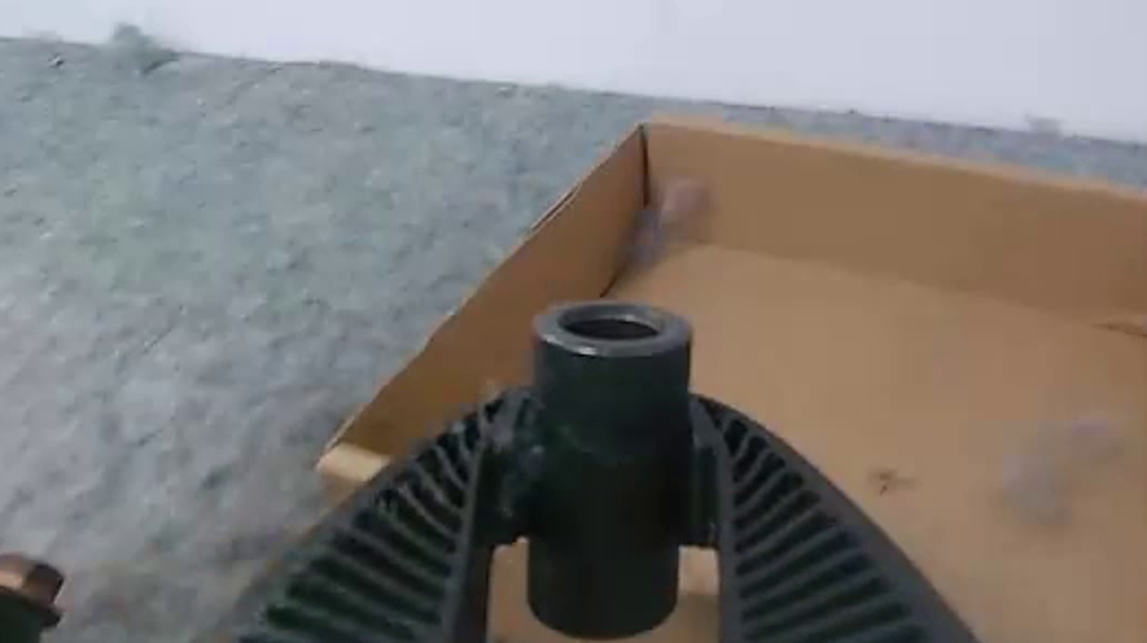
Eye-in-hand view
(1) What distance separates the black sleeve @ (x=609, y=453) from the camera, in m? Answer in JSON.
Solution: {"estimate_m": 0.108}
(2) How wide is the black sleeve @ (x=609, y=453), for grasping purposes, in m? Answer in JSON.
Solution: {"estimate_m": 0.019}
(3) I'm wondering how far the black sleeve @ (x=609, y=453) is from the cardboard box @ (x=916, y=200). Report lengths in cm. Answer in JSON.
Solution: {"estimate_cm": 19.2}
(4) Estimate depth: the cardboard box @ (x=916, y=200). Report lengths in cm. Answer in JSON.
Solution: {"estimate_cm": 28.2}
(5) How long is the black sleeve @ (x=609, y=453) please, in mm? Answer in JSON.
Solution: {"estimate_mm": 39}
